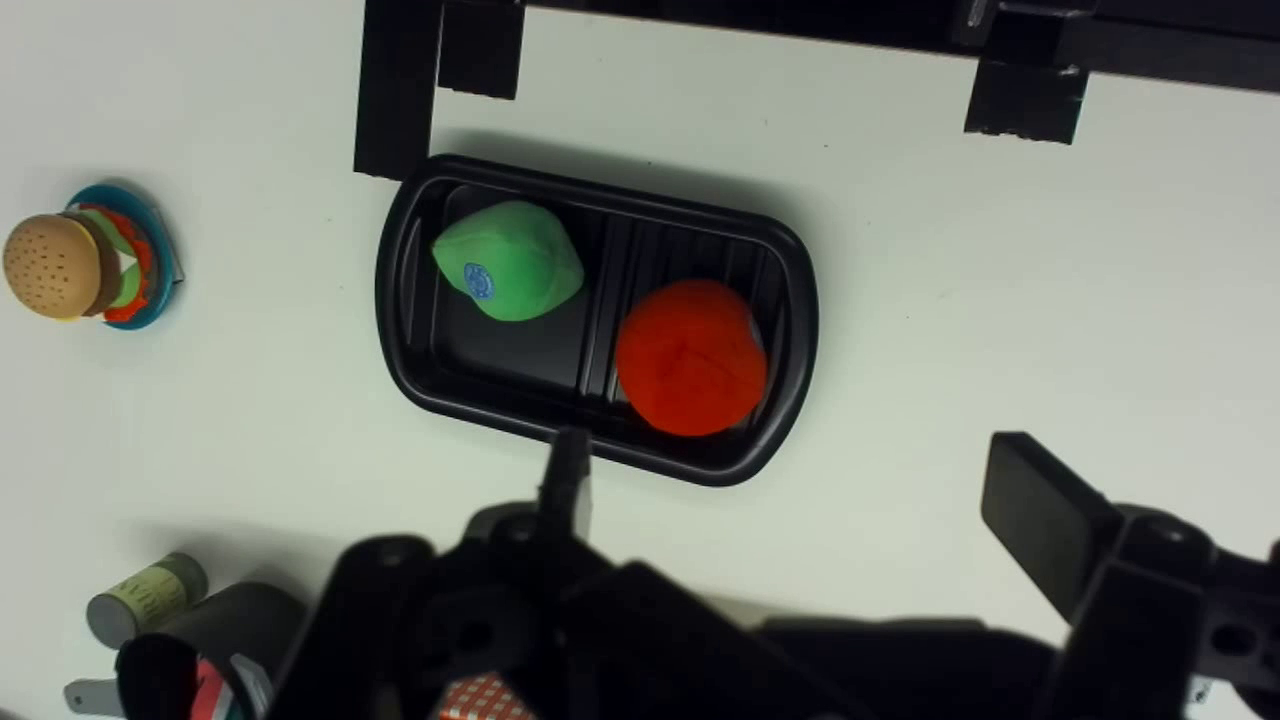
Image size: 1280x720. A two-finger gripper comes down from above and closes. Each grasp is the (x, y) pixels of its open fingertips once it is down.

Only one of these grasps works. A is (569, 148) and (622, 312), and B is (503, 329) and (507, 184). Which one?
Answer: B

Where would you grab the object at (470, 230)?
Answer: [[484, 188], [528, 336]]

